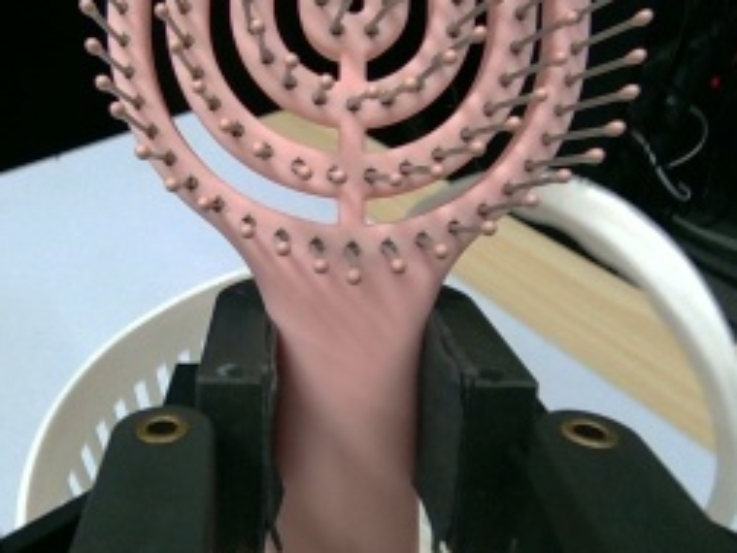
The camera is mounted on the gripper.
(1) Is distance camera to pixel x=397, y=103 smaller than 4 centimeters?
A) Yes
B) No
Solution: B)
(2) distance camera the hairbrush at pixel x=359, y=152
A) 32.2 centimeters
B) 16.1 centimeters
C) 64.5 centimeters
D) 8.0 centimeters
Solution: D)
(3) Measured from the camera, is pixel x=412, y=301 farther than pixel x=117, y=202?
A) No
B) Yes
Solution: A)
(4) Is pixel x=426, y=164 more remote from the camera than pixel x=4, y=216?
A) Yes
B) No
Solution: B)
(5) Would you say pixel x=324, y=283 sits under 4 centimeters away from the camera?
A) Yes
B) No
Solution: B)
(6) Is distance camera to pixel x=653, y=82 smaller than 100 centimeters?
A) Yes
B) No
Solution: B)
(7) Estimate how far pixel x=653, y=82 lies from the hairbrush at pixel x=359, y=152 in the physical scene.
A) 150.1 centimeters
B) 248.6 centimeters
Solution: A)
